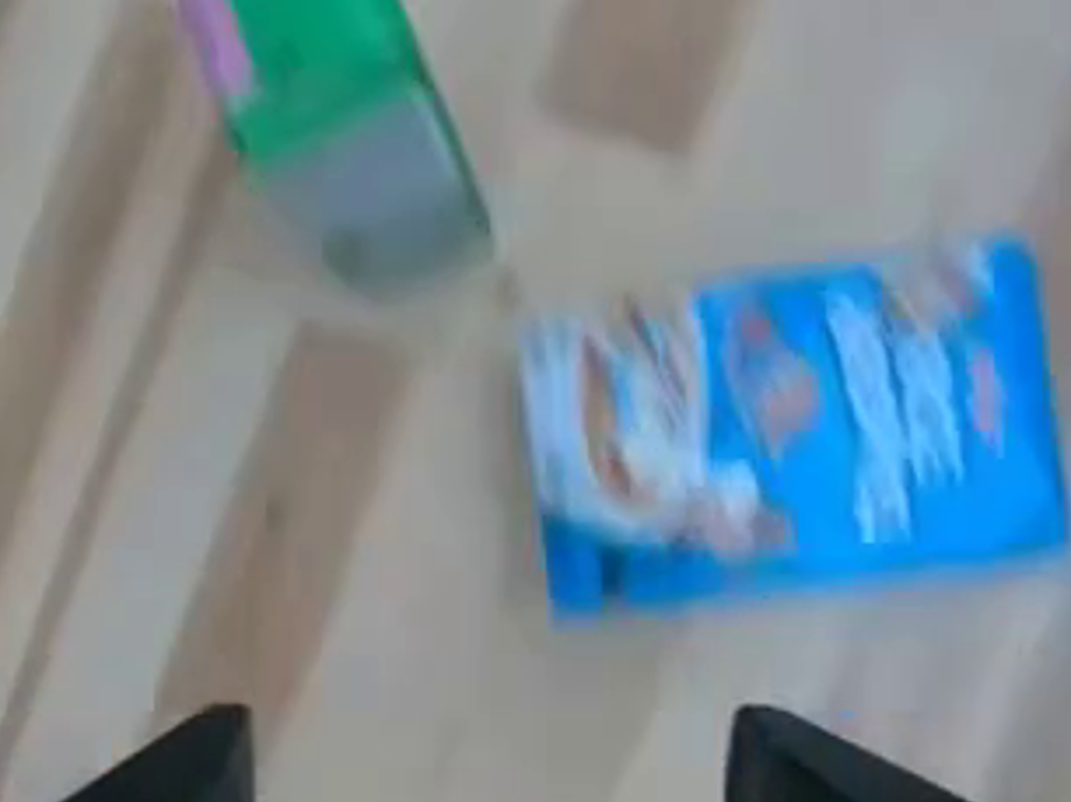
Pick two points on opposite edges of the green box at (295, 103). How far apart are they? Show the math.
Actual size: about 3.9 cm
Opposite edges: (225, 132), (419, 52)
Apparent size = sqrt((419 - 225)^2 + (132 - 52)^2) = 210 px
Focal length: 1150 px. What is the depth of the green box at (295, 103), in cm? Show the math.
Distance from the camera = focal length * actual size / apparent size = 1150 * 3.9 / 210 = 21.4 cm
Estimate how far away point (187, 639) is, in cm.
33.9
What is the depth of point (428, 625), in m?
0.33
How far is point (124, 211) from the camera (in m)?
0.34
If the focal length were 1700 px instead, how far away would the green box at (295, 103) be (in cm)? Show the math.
Distance from the camera = focal length * actual size / apparent size = 1700 * 3.9 / 210 = 31.6 cm
